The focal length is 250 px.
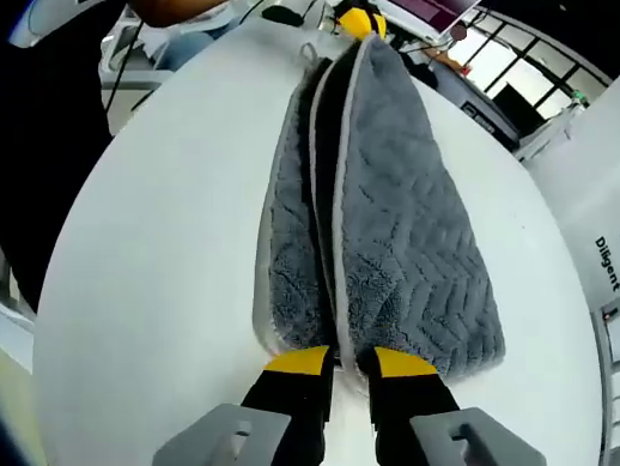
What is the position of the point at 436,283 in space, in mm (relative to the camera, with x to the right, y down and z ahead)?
(84, 34, 151)

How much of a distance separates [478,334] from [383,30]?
341 millimetres

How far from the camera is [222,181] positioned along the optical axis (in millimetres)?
156

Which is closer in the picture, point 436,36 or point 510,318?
point 510,318

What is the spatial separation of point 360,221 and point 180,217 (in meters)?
0.109

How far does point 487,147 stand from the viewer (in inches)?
21.25

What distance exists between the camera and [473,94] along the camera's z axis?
1540 mm

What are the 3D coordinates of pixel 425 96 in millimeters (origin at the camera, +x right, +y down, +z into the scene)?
(272, -337, 502)

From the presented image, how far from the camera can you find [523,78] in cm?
218.8

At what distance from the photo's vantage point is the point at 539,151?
5.131 feet

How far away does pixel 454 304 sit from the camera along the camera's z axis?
0.147 metres

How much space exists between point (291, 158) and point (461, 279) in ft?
0.520

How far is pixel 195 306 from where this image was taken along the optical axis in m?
0.113

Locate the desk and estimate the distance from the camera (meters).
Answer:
(151, 270), 0.112 meters

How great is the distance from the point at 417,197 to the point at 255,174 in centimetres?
12.8

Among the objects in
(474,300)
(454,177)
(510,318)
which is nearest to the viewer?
(474,300)

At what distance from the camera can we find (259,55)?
27.6 cm

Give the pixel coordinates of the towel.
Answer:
[402, 222]

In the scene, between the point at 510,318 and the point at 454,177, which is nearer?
the point at 510,318
